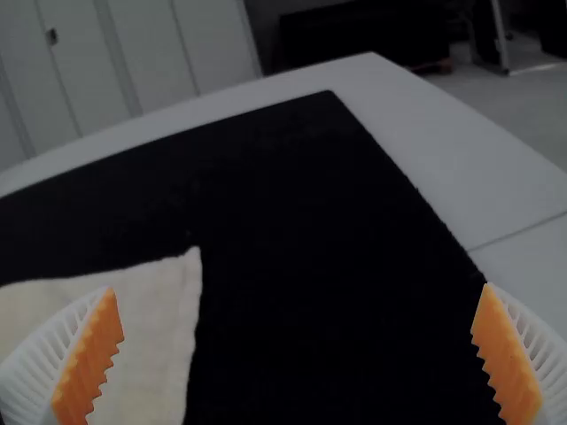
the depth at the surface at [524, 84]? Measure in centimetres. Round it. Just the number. 284
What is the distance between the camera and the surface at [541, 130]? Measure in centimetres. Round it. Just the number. 226
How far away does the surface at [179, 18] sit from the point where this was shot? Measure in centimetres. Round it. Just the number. 314
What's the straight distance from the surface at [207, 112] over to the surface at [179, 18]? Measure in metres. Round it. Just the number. 2.58
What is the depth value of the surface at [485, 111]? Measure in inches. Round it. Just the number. 102
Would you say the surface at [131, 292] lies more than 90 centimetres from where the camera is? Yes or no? no
